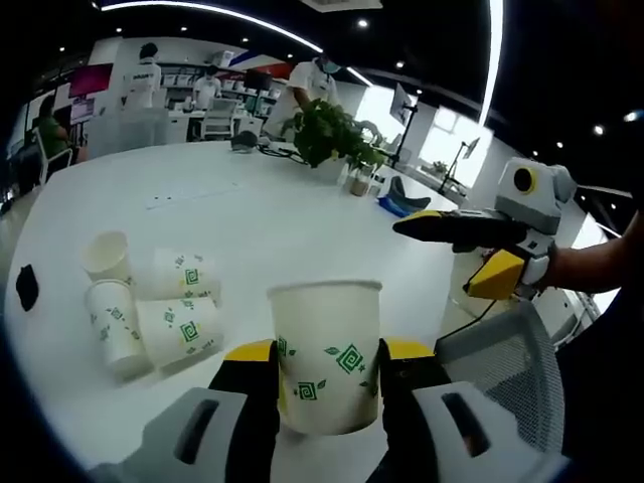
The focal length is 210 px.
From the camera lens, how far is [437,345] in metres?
0.294

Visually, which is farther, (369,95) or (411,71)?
(369,95)

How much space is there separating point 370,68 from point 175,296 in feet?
19.616

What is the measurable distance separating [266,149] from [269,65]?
17.880 feet

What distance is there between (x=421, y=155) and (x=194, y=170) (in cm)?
546.3

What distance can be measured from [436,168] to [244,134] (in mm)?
3895

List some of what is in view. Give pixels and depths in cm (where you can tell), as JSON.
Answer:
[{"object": "paper cup", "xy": [326, 343], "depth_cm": 9.1}, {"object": "bare forearm", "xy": [594, 270]}]

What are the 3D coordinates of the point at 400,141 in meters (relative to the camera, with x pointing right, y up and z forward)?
(0.763, 1.030, 1.936)

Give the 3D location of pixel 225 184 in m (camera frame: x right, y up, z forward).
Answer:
(-0.283, 0.159, 0.536)

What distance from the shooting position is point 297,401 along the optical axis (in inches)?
3.32

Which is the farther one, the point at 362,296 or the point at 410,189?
the point at 410,189

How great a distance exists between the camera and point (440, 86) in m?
3.324

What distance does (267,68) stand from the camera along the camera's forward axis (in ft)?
13.656

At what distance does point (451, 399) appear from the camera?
1.87 inches

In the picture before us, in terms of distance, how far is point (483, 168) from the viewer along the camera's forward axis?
3.845 metres

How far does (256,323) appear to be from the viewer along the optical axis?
0.802 feet

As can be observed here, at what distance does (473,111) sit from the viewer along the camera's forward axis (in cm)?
349.3

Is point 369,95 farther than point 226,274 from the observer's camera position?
Yes
